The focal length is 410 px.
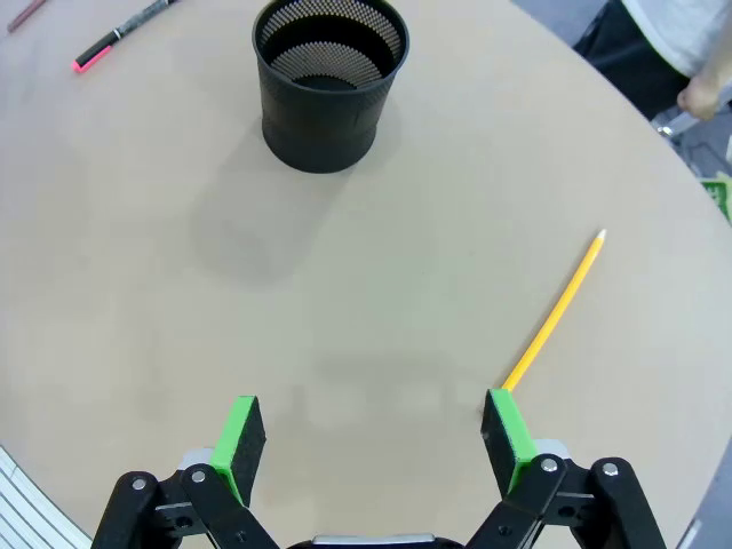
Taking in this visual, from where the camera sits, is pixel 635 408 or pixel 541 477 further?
pixel 635 408

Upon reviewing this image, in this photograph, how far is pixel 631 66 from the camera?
1.946ft

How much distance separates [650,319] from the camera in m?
0.308

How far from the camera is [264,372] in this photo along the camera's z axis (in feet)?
0.836

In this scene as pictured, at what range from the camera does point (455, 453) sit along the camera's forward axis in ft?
0.871

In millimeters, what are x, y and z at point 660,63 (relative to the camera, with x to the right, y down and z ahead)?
(526, -395, 535)

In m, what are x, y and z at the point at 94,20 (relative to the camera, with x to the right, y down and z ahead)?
(-0.253, -0.246, 0.270)

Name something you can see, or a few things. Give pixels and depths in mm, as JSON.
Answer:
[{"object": "yellow pencil", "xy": [557, 310], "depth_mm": 286}]

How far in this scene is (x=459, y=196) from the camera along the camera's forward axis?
0.294 m

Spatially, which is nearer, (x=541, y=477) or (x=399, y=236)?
(x=541, y=477)

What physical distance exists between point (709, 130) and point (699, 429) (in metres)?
2.246

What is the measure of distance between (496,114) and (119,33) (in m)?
0.329

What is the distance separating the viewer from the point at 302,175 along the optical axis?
278 mm

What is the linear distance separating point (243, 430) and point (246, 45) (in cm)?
29.7

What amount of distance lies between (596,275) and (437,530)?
23.1 centimetres

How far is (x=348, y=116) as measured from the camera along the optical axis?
0.213 m

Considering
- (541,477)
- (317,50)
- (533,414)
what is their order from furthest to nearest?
(533,414)
(317,50)
(541,477)

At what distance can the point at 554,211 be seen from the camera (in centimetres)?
30.5
